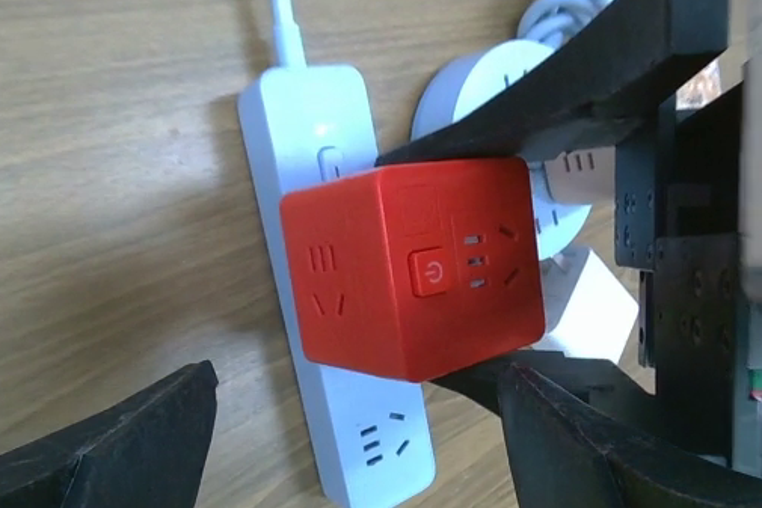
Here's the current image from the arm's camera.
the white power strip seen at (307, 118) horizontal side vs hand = left
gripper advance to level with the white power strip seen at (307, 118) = 10.3cm
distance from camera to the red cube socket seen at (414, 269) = 15.7cm
